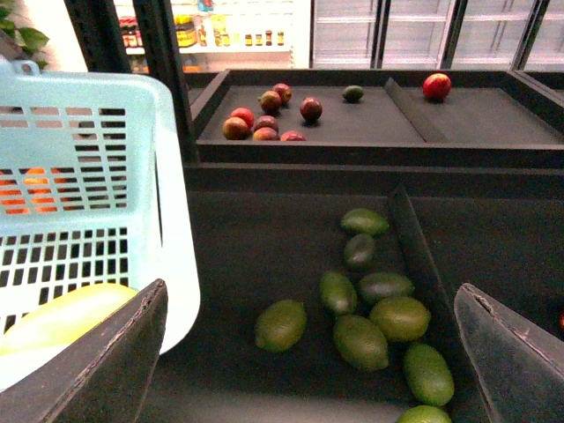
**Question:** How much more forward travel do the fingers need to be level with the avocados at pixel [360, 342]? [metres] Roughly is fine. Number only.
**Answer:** 0.25

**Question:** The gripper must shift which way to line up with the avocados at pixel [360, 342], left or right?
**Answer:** right

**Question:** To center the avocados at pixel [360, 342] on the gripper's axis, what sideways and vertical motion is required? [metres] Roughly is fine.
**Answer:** right: 0.10, down: 0.32

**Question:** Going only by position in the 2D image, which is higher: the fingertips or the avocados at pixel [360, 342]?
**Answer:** the fingertips

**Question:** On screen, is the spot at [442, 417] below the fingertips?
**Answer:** yes

